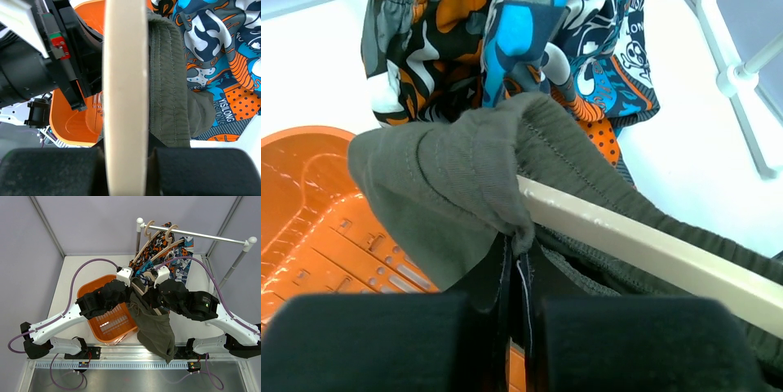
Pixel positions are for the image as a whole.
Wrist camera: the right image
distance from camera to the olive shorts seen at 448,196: 12.5 centimetres
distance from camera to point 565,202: 11.1 centimetres
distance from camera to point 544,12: 13.7 centimetres
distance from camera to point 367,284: 39.6 centimetres
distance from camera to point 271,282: 38.0 centimetres
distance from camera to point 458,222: 13.3 centimetres
